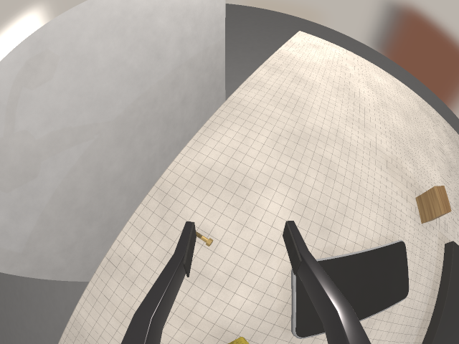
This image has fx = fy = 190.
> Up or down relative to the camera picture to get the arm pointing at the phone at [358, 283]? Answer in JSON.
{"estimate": "down"}
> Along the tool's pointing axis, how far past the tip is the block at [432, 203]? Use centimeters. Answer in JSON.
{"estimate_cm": 1.1}
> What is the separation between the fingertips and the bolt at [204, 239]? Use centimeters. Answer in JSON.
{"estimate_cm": 4.2}
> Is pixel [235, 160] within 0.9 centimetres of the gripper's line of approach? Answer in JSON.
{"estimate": false}
